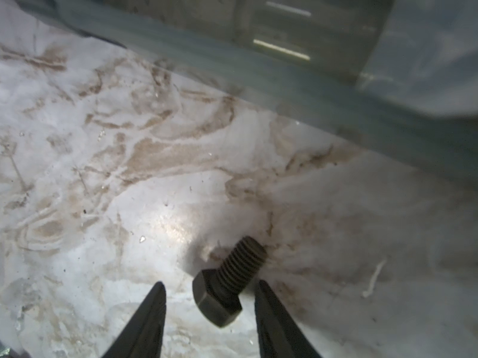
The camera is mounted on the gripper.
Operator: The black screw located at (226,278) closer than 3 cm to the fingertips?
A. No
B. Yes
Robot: B
